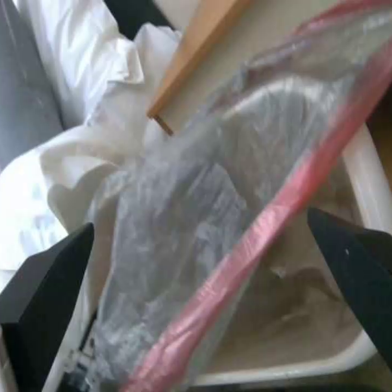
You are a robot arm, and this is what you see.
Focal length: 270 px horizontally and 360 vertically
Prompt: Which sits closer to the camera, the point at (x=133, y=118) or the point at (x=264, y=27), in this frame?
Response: The point at (x=264, y=27).

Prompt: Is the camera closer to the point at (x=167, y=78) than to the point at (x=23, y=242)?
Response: Nope.

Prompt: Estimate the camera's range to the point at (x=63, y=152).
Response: ~34.0 centimetres.

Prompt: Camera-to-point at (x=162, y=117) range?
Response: ~51.8 centimetres.

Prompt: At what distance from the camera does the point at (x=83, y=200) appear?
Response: ~33.4 centimetres.

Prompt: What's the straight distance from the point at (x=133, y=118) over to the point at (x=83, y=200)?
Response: ~30.4 centimetres.

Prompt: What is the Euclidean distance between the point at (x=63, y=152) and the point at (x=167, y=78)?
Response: ~23.5 centimetres.

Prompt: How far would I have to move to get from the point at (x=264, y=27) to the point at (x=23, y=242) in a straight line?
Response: ~39.8 centimetres.

